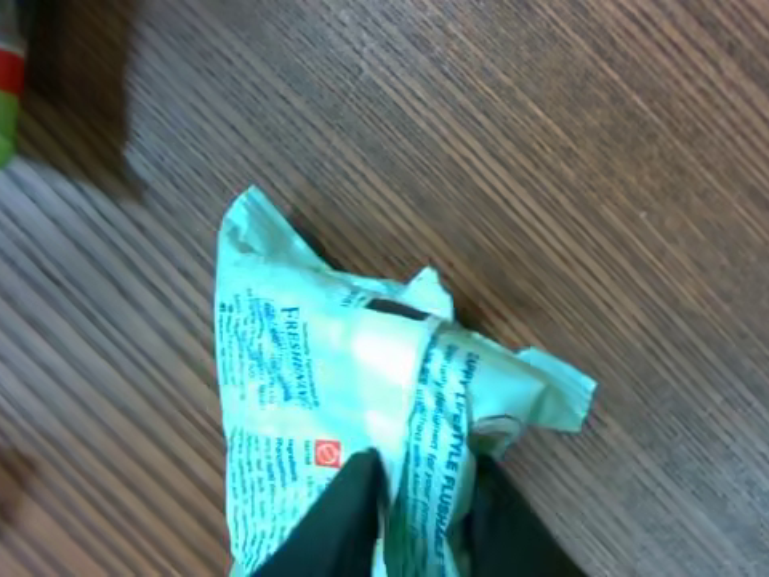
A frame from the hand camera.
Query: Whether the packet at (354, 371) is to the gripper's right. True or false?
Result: False
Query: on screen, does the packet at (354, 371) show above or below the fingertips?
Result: Above
